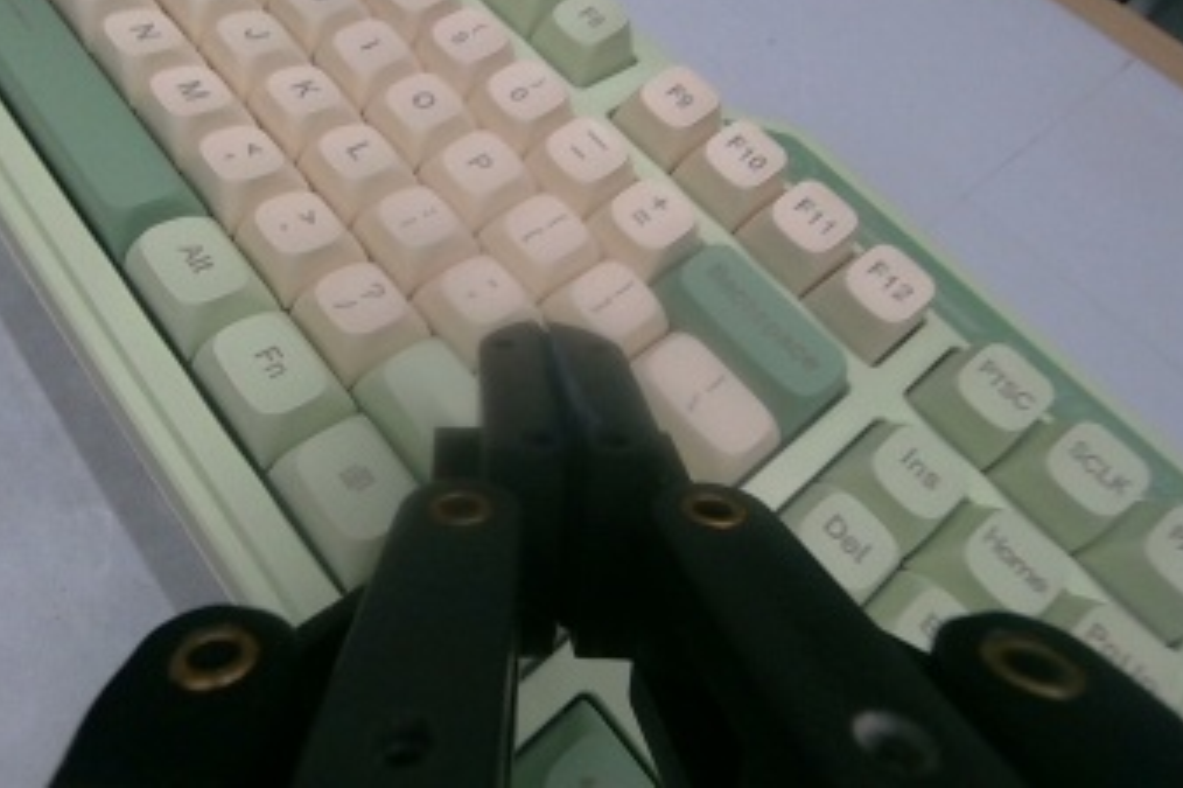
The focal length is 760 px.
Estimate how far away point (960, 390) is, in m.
0.135
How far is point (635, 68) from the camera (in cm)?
17.6
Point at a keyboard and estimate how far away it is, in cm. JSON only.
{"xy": [327, 155], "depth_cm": 14.3}
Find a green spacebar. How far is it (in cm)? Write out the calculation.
Pixel: (124, 183)
Edges: (11, 110), (85, 57)
Apparent span = √((85 - 11)² + (110 - 57)²) = 91 px
Actual span ≈ 1.7 cm
Depth = focal length × actual span / apparent span = 760 × 1.7 / 91 = 14.2 cm
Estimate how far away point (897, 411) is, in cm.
14.0
